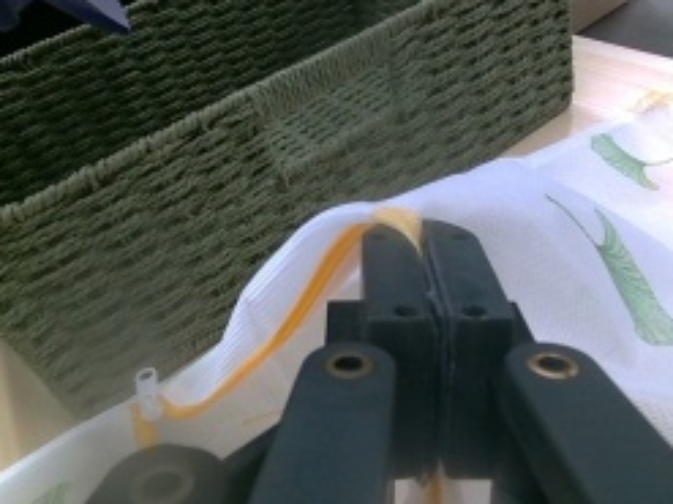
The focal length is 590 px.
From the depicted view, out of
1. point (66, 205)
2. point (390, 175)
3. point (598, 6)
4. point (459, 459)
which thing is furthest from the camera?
point (598, 6)

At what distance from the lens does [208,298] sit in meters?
0.319

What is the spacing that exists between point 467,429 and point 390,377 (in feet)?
0.064

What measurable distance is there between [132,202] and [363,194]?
13.1cm

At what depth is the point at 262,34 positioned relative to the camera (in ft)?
1.742

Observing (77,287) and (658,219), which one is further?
(658,219)

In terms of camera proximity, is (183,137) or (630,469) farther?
(183,137)

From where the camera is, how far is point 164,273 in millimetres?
299

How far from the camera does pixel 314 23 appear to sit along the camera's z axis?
0.552 m

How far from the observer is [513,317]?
3.14 inches

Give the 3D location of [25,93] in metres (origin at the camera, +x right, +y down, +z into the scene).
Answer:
(-0.235, -0.120, 0.454)

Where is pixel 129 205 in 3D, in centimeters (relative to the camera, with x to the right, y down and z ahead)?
(-9.4, -2.1, 27.4)

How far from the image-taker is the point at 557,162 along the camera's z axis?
0.365 m

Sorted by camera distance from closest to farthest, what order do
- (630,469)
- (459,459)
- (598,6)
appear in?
(630,469) → (459,459) → (598,6)

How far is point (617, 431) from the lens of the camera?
0.196 feet

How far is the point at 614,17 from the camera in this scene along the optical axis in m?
1.493

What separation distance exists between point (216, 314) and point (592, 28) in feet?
4.948

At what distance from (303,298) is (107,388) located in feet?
0.661

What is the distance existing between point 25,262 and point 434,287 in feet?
0.746

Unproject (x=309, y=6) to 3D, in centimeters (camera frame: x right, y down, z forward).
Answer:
(-2.5, -22.7, 54.2)

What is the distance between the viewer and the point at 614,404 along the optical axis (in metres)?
0.064

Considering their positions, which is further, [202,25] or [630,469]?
[202,25]

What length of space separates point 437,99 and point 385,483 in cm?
31.5
